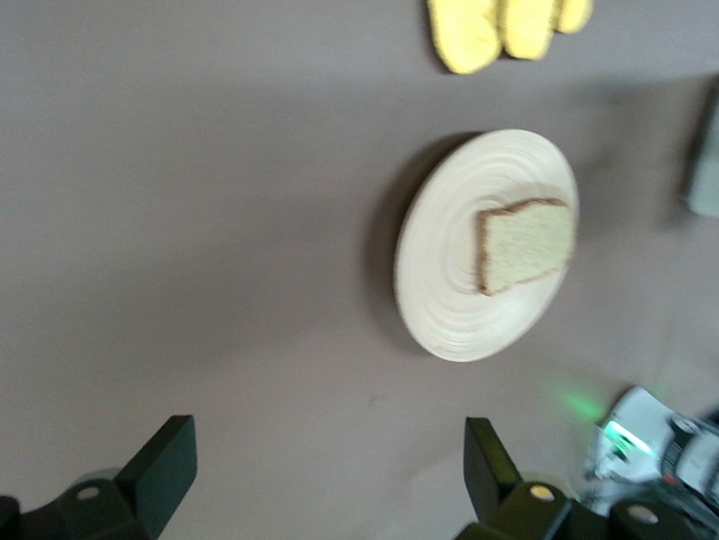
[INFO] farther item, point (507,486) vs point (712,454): point (712,454)
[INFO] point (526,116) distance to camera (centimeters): 58.3
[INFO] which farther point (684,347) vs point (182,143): point (684,347)
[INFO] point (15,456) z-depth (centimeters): 39.7
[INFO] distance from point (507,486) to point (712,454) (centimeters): 102.0
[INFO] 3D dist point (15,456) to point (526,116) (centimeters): 65.7
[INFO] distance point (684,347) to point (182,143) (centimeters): 120.5
